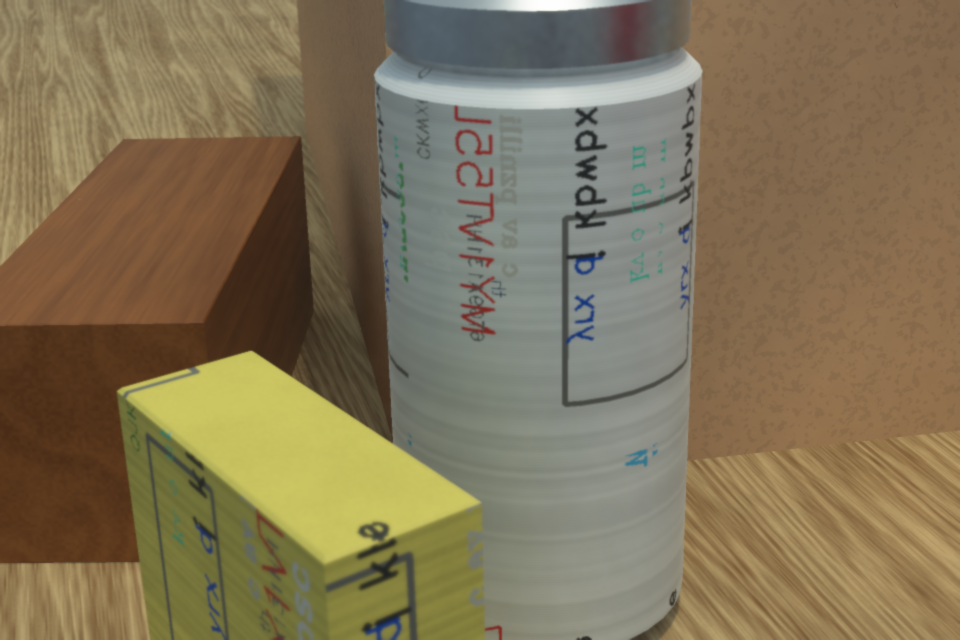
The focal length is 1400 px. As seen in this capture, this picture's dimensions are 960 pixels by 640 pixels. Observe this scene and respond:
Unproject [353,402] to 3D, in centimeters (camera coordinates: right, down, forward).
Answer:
(-4.1, 2.6, 44.8)

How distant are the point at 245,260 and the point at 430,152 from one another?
0.418 ft

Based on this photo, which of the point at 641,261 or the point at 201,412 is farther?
the point at 641,261

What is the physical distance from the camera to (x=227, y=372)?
262 mm

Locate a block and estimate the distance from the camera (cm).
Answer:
(135,312), 34.2 cm

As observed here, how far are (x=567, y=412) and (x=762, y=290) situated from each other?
12.2 cm

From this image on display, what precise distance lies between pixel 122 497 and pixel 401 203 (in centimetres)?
12.2

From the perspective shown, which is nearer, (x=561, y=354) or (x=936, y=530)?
(x=561, y=354)

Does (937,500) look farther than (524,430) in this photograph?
Yes

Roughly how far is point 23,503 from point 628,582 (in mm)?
157

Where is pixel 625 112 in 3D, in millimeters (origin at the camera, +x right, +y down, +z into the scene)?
(28, -40, 268)

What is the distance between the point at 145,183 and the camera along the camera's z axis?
0.444 m

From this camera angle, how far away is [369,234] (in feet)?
1.431

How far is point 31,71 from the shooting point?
0.927 meters

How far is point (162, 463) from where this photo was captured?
0.811 feet

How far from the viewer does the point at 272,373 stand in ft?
0.858

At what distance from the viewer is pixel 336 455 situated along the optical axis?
231mm

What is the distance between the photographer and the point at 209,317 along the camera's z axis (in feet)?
1.122
